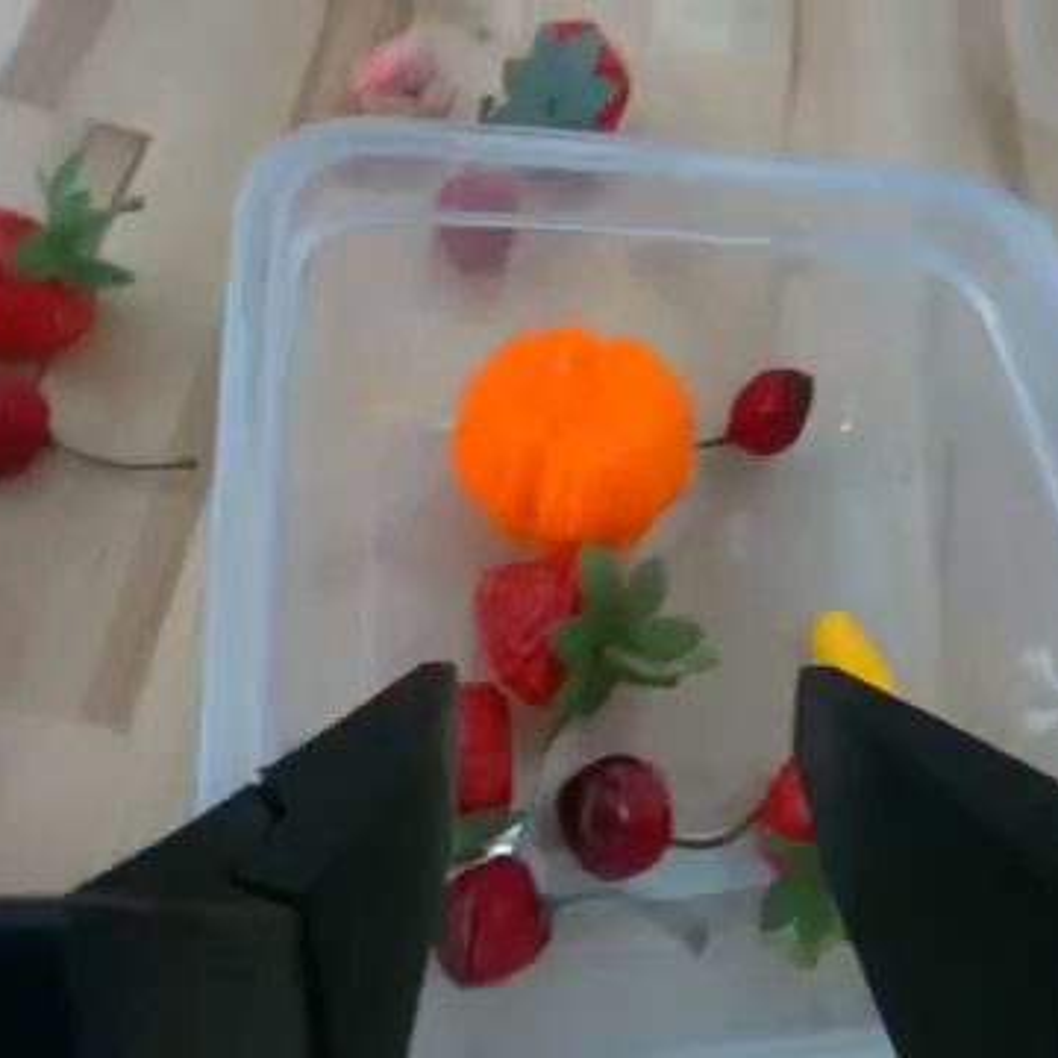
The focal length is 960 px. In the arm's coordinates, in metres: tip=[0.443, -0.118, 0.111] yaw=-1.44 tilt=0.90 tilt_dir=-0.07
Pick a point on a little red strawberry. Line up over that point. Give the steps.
Little red strawberry: at (486, 739)
Where the gripper would land: (500, 847)
Error right in the image ≈ -0.006 m
Error up in the image ≈ 0.017 m
Image right, in the arm's axes = (cos(yaw), sin(yaw)) = (cos(-1.44), sin(-1.44)) = (0.130, -0.991)
Image up, in the arm's axes = (-sin(yaw), cos(yaw)) = (0.991, 0.130)
Move = error right × image right + error up × image up = -0.006 × (0.130, -0.991) + 0.017 × (0.991, 0.130) = (0.016, 0.008) m
Goal = tip + move = (0.443, -0.118) + (0.016, 0.008) = (0.459, -0.110) m
Length of the move = √(0.016² + 0.008²) = 0.018 m
Lined up to begin with (within 0.02 m)? 0.018 < 0.02, so yes
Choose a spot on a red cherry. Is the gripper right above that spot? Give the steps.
Red cherry: at (615, 803)
Where the gripper would land: (500, 847)
Error right in the image ≈ 0.021 m
Error up in the image ≈ 0.008 m
Image right, in the arm's axes = (cos(yaw), sin(yaw)) = (cos(-1.44), sin(-1.44)) = (0.130, -0.991)
Image up, in the arm's axes = (-sin(yaw), cos(yaw)) = (0.991, 0.130)
Move = error right × image right + error up × image up = 0.021 × (0.130, -0.991) + 0.008 × (0.991, 0.130) = (0.011, -0.020) m
Goal = tip + move = (0.443, -0.118) + (0.011, -0.020) = (0.454, -0.138) m
Length of the move = √(0.011² + (-0.020)²) = 0.023 m
Lined up (within 0.02 m)? 0.023 ≥ 0.02, so no
